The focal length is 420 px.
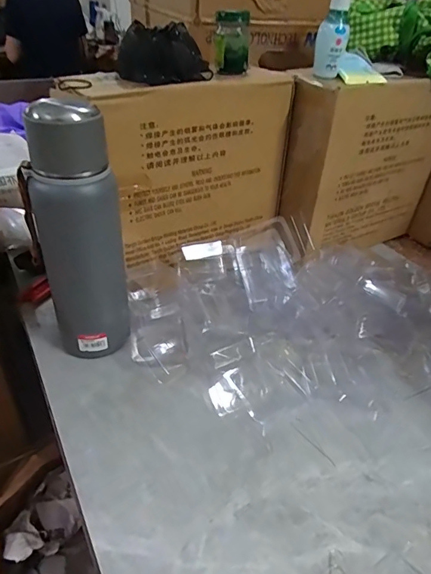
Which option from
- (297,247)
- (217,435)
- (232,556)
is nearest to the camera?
(232,556)

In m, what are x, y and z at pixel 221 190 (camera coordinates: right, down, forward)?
(0.009, -0.135, 0.581)

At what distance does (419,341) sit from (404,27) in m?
0.446

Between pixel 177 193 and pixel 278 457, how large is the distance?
0.337 metres

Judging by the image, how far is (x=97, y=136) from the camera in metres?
0.372

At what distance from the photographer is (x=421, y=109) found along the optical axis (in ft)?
2.029

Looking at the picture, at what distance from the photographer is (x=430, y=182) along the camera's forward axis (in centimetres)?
74.5

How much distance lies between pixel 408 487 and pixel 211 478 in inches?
7.26

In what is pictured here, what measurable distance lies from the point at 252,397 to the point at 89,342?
0.644 feet

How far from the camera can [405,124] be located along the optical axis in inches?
24.11

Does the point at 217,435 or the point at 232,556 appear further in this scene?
the point at 217,435

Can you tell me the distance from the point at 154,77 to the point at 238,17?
131mm

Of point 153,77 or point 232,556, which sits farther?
point 153,77

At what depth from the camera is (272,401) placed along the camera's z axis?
0.461 m

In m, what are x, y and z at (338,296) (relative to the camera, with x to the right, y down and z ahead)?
(0.166, 0.013, 0.564)

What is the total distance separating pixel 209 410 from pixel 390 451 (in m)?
0.188

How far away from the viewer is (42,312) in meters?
0.559

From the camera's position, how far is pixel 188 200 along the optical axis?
556 mm

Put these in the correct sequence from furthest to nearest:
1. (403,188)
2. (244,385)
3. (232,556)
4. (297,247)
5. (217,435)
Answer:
(403,188), (297,247), (244,385), (217,435), (232,556)

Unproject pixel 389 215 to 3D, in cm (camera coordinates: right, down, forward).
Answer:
(30.3, -12.5, 72.5)

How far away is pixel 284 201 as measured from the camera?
65.6 cm

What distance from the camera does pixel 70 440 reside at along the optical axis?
1.341ft
